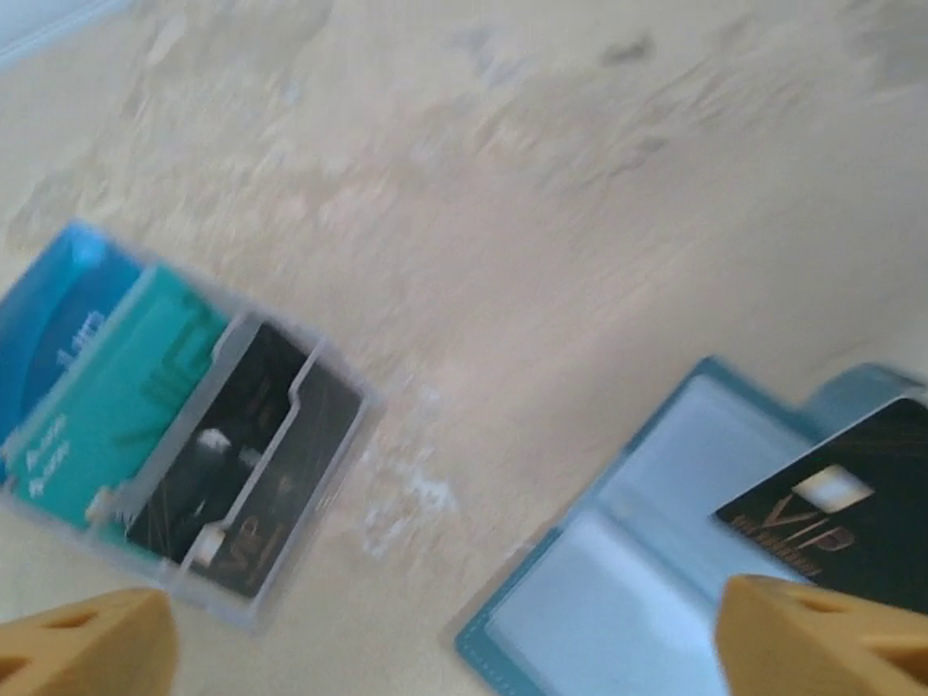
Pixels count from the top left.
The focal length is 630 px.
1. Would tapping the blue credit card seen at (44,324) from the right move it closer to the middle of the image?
No.
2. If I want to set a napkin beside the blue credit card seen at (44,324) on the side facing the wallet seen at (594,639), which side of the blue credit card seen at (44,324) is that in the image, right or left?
Right.
